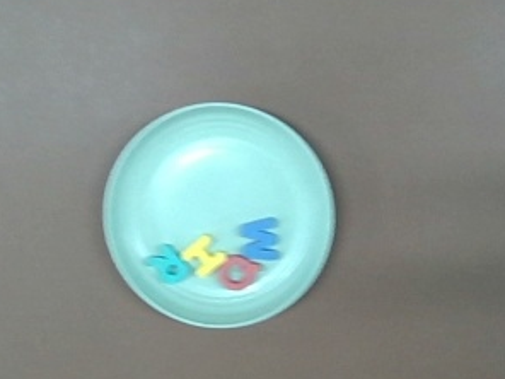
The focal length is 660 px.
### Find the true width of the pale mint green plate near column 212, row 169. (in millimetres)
202

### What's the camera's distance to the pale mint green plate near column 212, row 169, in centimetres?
59.6

